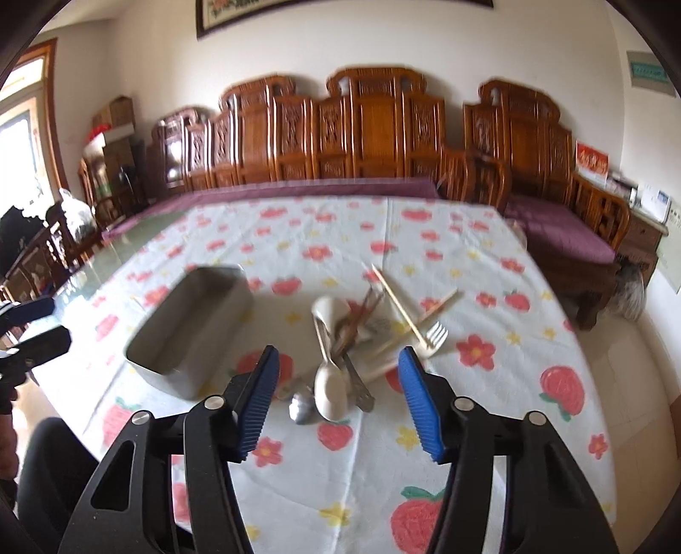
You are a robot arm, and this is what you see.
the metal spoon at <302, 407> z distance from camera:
10 inches
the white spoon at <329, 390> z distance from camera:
9 inches
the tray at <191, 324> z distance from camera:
14 inches
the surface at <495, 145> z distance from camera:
41 inches
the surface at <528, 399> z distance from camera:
9 inches
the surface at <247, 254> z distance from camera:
21 inches
